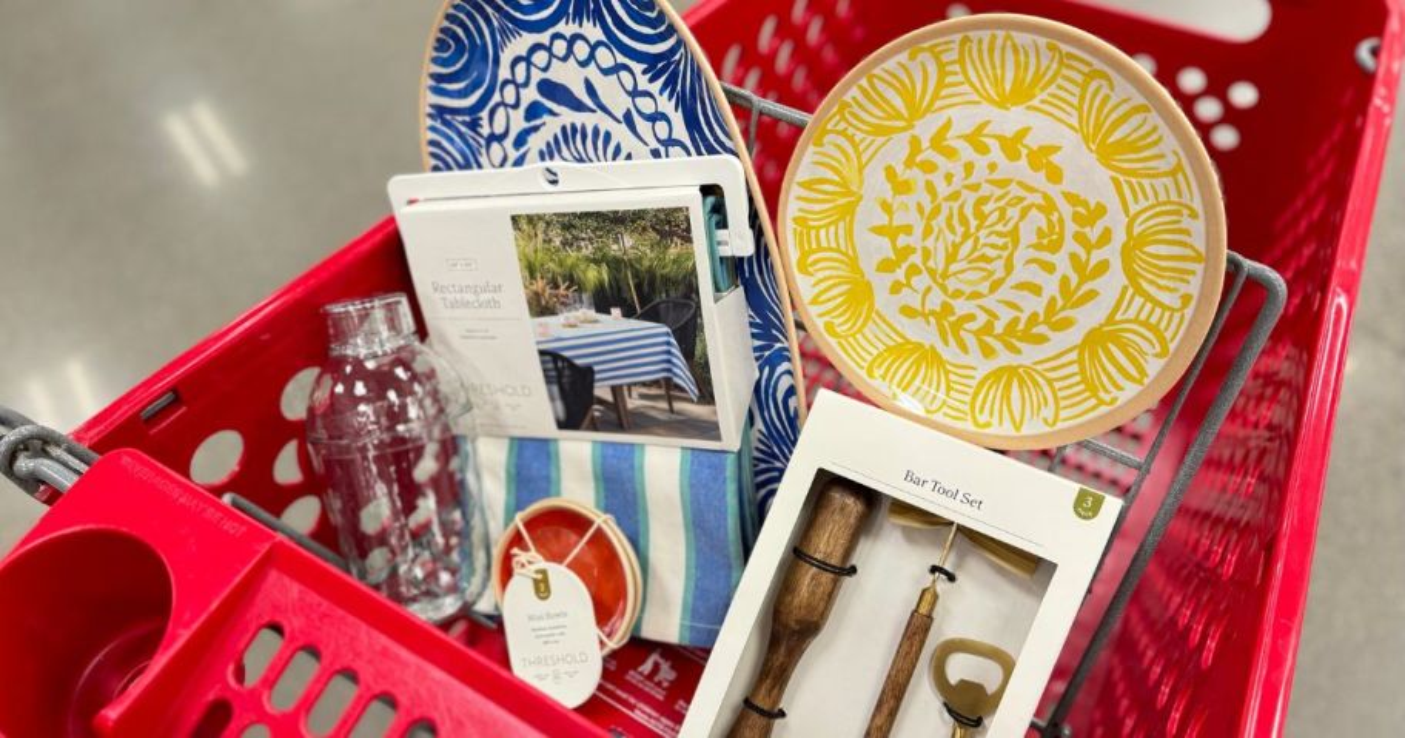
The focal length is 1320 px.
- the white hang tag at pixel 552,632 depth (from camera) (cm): 81.8
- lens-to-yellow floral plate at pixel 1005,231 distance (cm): 67.8
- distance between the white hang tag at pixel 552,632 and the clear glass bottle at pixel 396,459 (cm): 15.5
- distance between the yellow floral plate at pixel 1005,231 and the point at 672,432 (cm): 23.9
